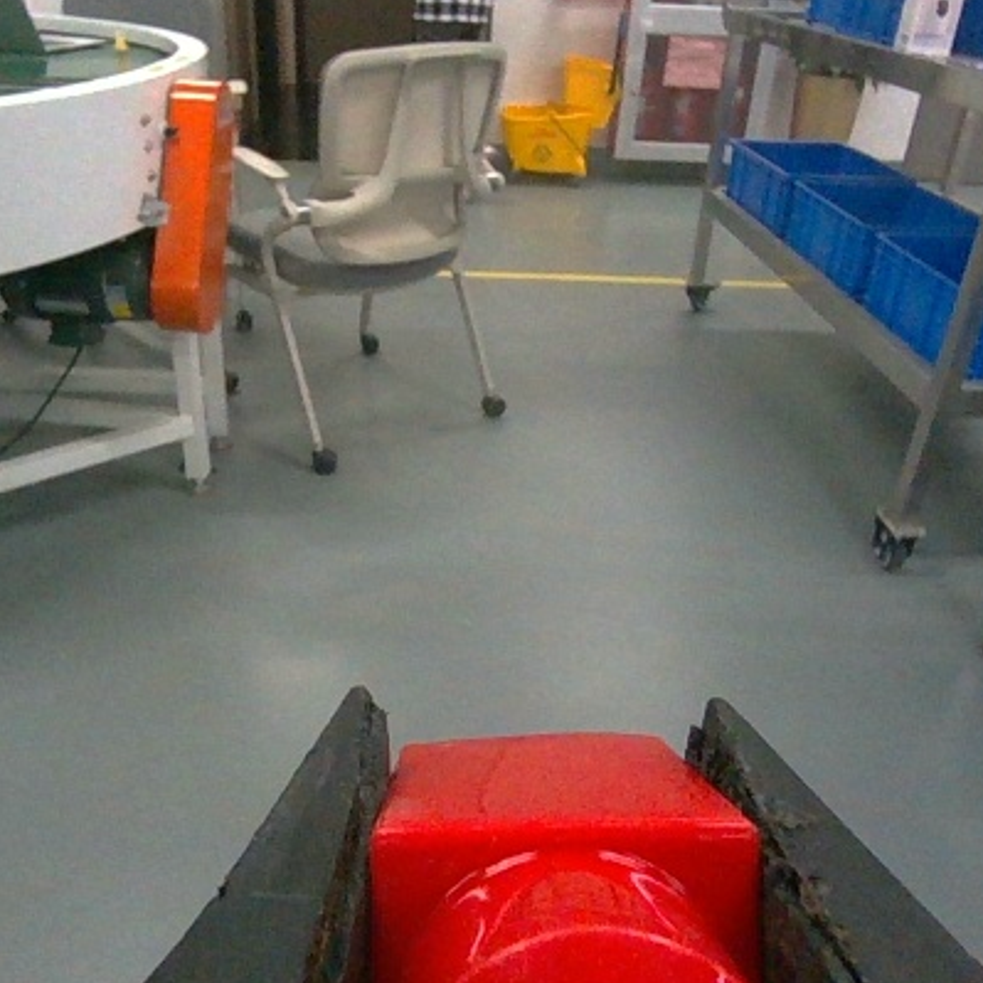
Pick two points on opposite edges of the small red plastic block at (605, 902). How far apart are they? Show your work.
Physical size: about 3.1 cm
Endpoints: (373, 902), (760, 902)
Size in pixels = 760 - 373 = 387 px
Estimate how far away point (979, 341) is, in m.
1.748
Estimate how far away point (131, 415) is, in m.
2.053
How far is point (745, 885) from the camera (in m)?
0.079
